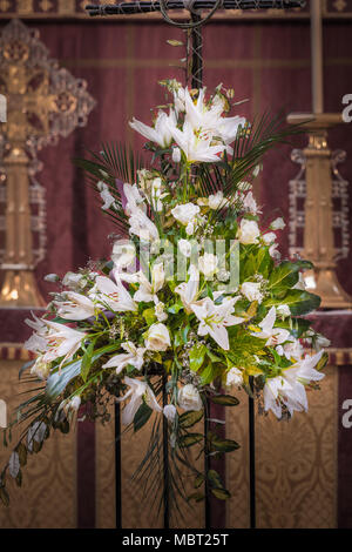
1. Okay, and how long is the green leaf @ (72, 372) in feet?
0.9
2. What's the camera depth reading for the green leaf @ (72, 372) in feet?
10.1
